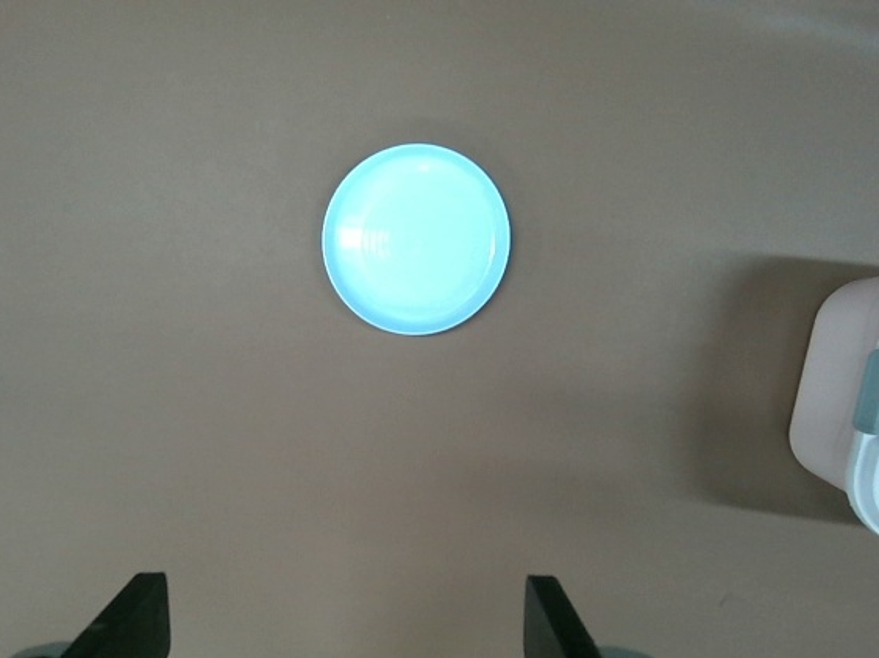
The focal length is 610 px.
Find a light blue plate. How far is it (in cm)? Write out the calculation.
Location: (416, 240)
Edges: (348, 306), (483, 171)
Size in the image = sqrt((483 - 348)^2 + (306 - 171)^2) = 191 px
True size ≈ 18.6 cm
Depth = focal length * true size / size in the image = 610 * 18.6 / 191 = 59.4 cm
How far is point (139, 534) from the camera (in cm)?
68.6
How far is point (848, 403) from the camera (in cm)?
49.9
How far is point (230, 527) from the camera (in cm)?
67.6
